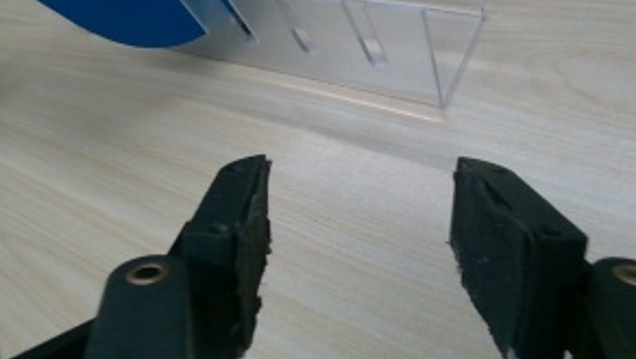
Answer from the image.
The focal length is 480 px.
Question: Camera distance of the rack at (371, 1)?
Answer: 7.3in

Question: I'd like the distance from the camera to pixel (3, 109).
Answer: 14.2in

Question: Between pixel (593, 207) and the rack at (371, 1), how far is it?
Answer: 4.8in

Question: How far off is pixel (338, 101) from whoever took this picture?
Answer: 10.1in

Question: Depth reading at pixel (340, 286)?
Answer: 8.2in

